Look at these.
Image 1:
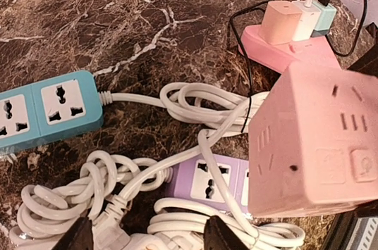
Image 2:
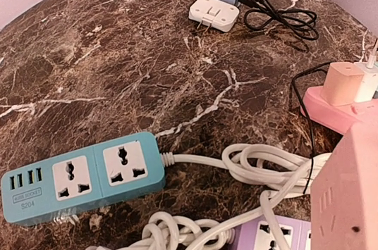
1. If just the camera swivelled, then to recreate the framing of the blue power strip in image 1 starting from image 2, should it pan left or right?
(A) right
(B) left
(A) right
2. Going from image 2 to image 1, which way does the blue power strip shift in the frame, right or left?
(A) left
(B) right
(A) left
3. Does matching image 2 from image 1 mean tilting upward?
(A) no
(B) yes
(B) yes
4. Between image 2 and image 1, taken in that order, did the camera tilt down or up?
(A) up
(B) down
(B) down
